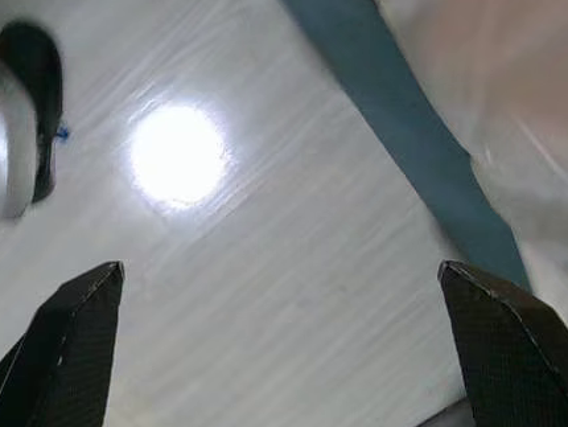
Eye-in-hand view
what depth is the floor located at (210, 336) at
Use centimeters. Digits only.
64.7
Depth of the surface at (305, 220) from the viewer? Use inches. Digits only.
25.3
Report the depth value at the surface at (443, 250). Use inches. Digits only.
27.4
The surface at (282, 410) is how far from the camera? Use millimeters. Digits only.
695
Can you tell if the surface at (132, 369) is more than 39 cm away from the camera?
Yes
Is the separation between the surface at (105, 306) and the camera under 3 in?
No
